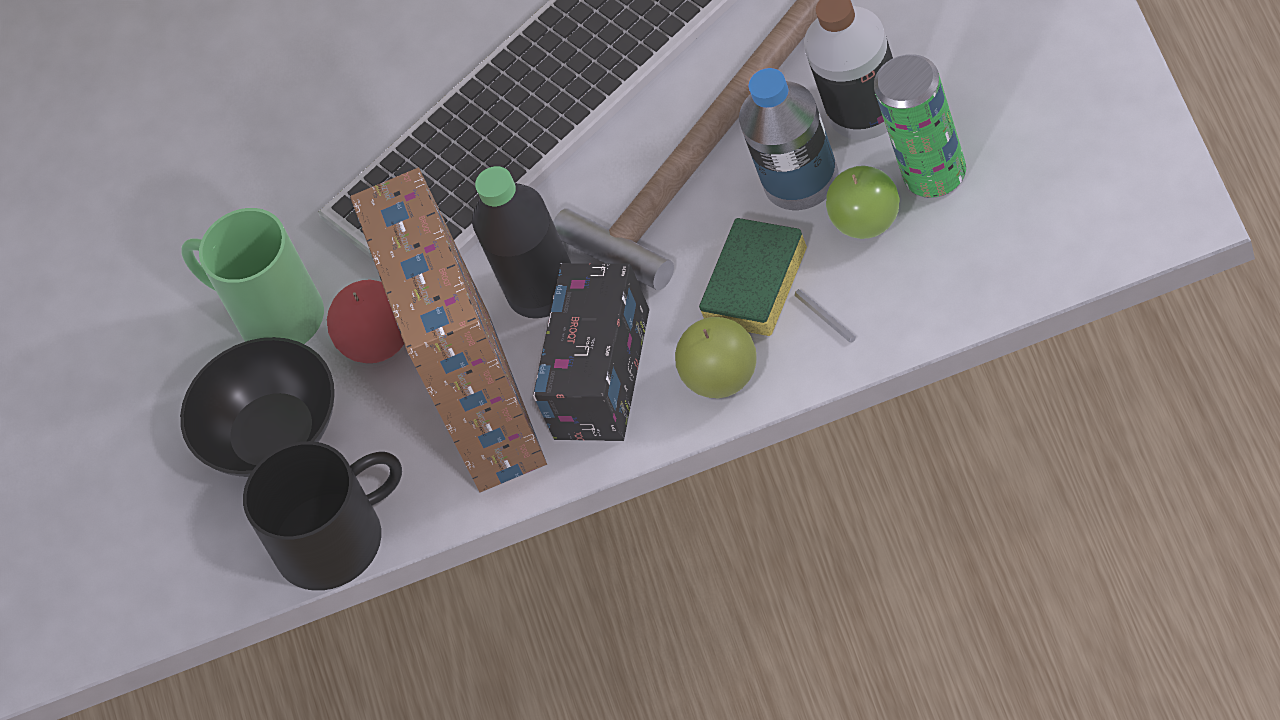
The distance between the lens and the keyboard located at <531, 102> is 12.3 feet.
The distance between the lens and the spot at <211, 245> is 11.9 feet.
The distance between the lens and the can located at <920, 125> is 11.5 feet.
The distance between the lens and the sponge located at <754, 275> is 11.7 feet.
